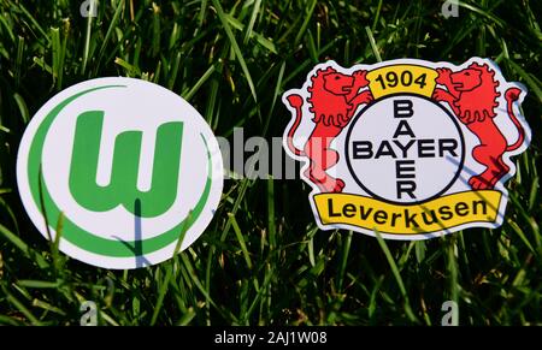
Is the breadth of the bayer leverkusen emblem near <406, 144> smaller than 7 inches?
Yep.
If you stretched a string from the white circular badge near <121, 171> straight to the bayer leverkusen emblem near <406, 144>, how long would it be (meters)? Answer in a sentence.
From the white circular badge near <121, 171> to the bayer leverkusen emblem near <406, 144> it is 0.111 meters.
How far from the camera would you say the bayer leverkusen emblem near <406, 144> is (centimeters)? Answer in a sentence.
Along the camera's viewing axis, the bayer leverkusen emblem near <406, 144> is 45.7 centimeters out.
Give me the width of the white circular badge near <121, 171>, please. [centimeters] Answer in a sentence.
The span of the white circular badge near <121, 171> from edge to edge is 8.0 centimeters.
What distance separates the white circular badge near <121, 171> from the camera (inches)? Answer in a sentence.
The white circular badge near <121, 171> is at a depth of 17.9 inches.
